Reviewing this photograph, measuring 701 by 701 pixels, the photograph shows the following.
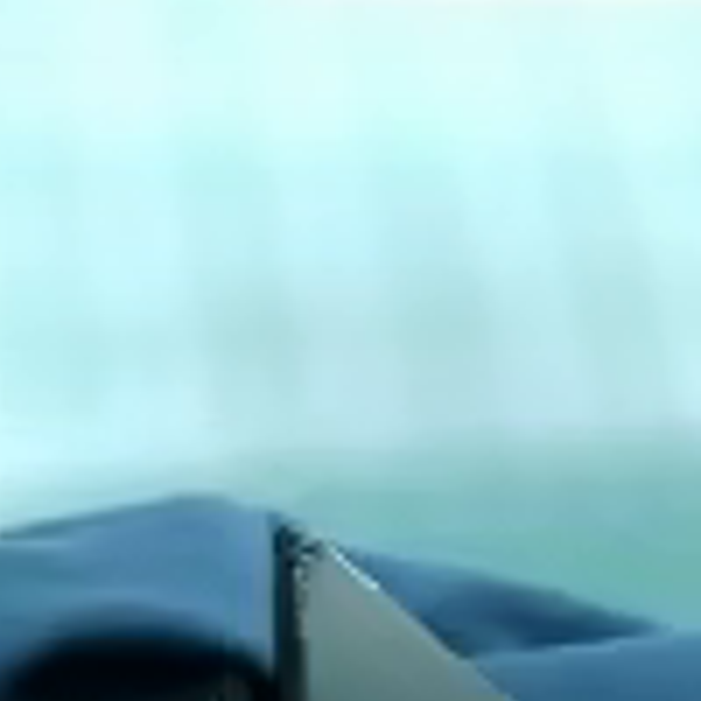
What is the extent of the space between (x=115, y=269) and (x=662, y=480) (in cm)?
22.5

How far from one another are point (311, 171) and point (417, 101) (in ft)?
0.20

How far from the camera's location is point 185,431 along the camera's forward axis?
1.996 ft

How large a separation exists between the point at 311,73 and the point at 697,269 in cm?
17.8

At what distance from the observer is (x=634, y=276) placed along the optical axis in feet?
2.27

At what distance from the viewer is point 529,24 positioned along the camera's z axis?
73.2 cm

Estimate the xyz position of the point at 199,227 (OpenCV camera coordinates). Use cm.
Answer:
(-5.8, -4.7, 64.5)

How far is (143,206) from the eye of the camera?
2.106ft

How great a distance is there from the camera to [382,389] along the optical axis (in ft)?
2.10

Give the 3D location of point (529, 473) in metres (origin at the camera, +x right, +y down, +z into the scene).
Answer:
(0.068, 0.046, 0.642)

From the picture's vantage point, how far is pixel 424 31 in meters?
0.71

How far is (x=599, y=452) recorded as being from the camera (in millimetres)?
655

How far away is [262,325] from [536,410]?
0.11 m

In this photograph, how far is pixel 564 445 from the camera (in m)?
0.65

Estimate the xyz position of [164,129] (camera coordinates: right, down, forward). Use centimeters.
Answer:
(-7.3, -8.7, 65.9)

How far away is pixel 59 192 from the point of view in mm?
635

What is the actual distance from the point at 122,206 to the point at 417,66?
14.7 cm

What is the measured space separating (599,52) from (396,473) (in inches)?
8.89
